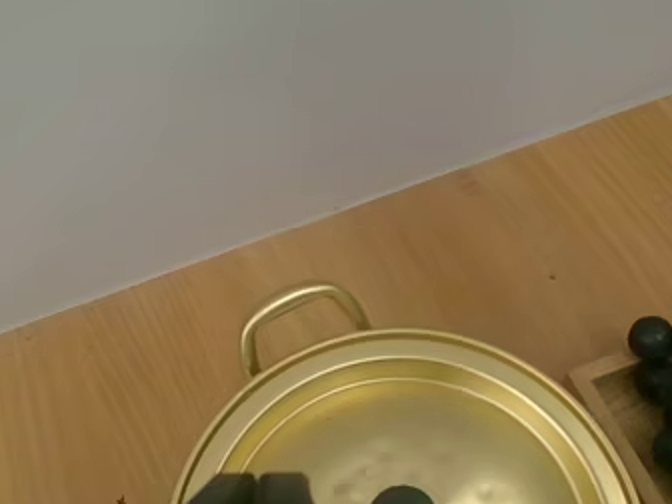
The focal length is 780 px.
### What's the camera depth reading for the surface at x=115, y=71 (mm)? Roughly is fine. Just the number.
322

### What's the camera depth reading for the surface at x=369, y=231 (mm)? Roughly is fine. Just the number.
438

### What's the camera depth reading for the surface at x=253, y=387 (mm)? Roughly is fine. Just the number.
302

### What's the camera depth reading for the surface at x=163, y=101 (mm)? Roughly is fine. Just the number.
344

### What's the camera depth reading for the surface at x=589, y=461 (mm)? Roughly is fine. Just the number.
278

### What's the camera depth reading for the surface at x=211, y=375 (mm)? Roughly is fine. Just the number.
393

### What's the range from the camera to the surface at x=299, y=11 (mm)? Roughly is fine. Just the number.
334

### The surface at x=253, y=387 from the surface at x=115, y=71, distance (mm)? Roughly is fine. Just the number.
139

